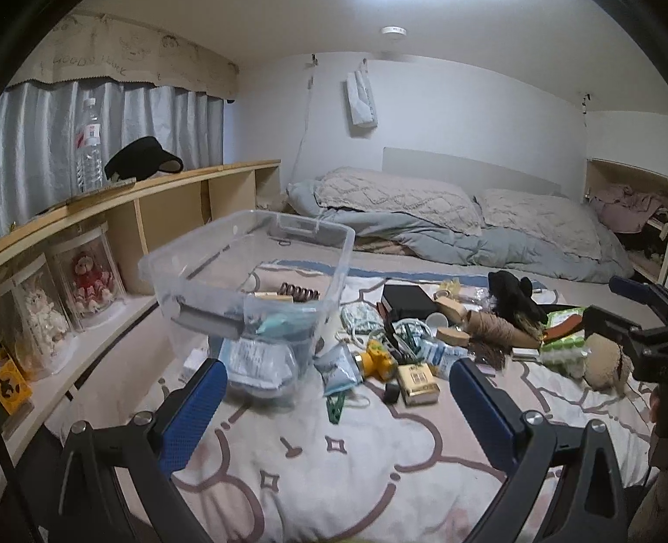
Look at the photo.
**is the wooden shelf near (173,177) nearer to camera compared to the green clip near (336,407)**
nope

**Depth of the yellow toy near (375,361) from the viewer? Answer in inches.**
About 16.6 inches from the camera.

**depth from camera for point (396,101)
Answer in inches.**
The camera is 46.3 inches from point (396,101).

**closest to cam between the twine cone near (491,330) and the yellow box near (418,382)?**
It looks like the yellow box is nearer.

